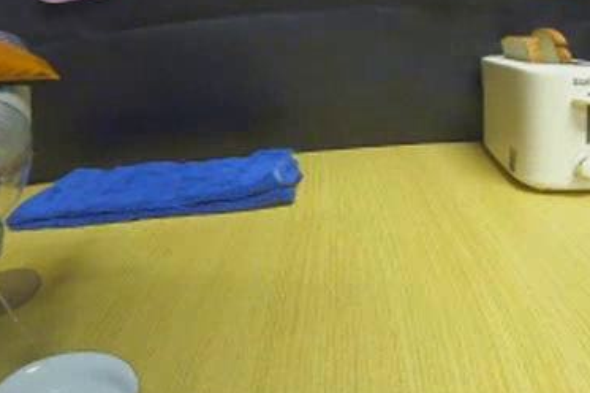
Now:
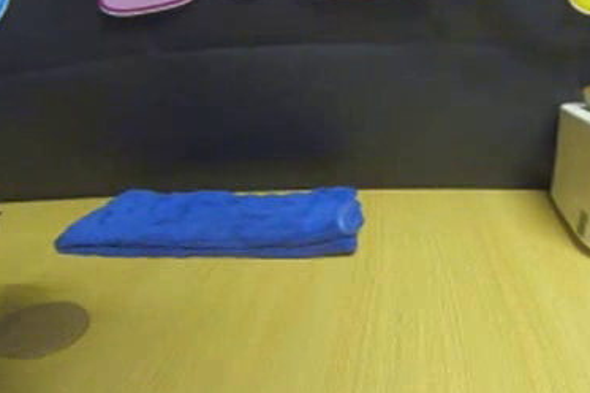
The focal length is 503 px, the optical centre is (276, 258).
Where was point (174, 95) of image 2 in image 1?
[111, 75]
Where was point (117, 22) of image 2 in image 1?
[53, 9]
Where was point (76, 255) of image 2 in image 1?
[28, 230]
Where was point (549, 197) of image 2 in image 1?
[482, 144]
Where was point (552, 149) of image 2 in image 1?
[479, 100]
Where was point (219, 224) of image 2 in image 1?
[162, 190]
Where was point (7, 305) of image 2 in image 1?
out of view
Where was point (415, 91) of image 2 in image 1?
[338, 53]
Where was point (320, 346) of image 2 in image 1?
[264, 280]
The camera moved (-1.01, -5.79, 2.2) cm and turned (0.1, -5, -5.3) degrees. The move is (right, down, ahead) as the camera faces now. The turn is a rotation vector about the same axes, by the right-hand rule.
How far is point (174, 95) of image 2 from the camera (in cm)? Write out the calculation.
Match in image 1: (111, 75)
Lens distortion: too large to triangulate
Depth by eye ≈ 60.1 cm
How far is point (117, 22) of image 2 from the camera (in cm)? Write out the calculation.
Match in image 1: (53, 9)
Lens distortion: too large to triangulate
Depth by eye ≈ 53.6 cm
